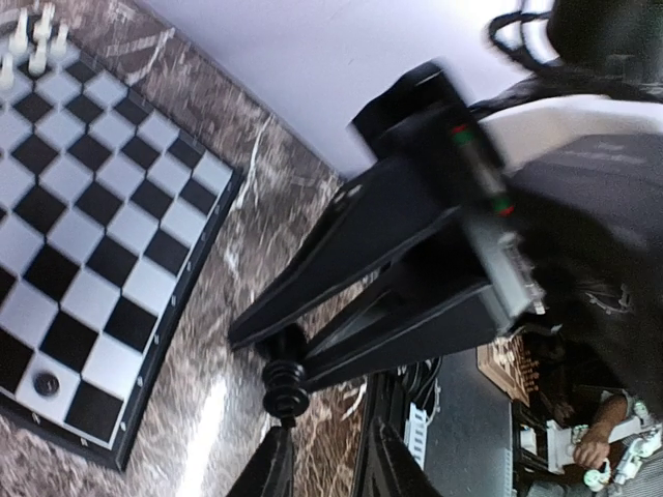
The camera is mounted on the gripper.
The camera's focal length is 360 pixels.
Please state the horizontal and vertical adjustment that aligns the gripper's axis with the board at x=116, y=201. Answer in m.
Left by 0.154 m / up by 0.026 m

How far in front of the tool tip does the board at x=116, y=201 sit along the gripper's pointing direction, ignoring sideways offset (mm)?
Approximately 160 mm

